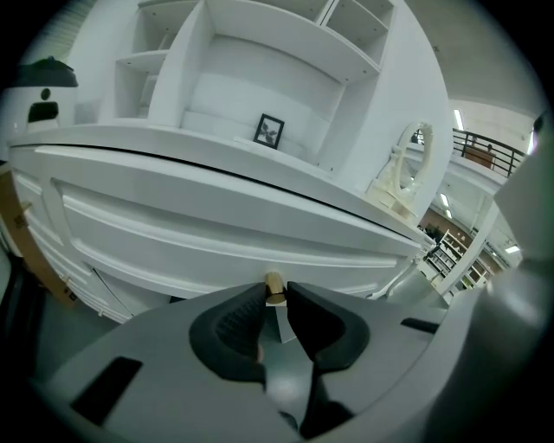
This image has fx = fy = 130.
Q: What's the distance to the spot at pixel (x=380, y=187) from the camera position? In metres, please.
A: Approximately 0.766 m.
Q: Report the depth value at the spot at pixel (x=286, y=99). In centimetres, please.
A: The spot at pixel (x=286, y=99) sits about 50.3 cm away.
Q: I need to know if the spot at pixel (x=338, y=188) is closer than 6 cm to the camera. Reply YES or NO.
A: NO
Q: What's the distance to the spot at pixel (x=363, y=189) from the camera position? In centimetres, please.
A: About 85.1 cm from the camera.
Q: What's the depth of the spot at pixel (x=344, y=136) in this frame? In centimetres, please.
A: It's about 48.7 cm away.
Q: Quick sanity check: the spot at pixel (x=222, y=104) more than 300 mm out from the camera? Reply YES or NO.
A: YES
